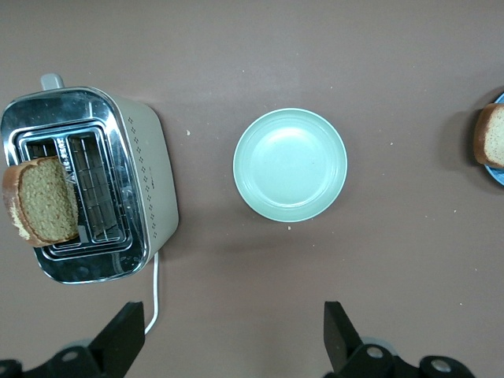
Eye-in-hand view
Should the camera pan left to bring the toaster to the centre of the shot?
yes
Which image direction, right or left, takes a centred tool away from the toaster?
right
